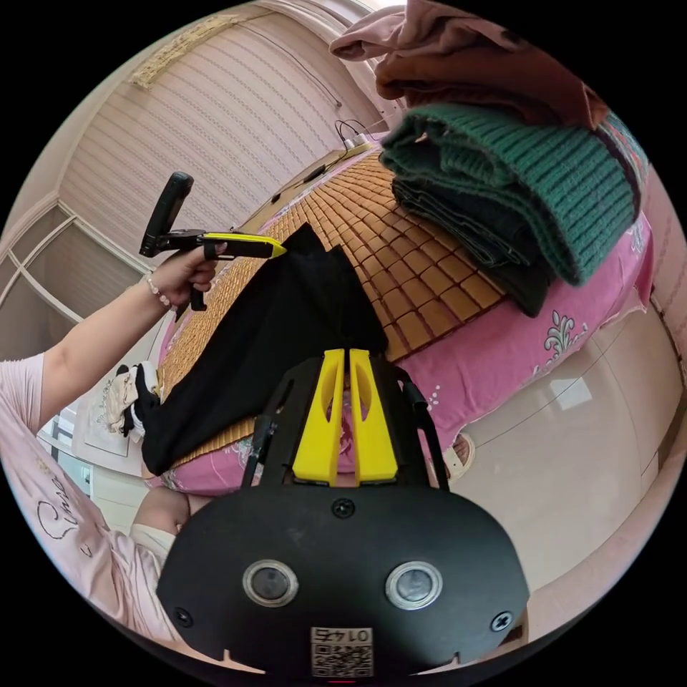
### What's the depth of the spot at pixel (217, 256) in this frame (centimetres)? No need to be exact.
23 cm.

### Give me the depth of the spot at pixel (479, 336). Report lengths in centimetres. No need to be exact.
17 cm.

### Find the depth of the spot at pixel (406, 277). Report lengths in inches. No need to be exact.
9 in.

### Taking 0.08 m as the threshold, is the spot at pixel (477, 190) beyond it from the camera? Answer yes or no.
Yes.

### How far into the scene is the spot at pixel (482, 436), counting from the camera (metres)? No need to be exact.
0.56 m.

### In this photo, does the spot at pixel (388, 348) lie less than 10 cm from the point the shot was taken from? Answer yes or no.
No.

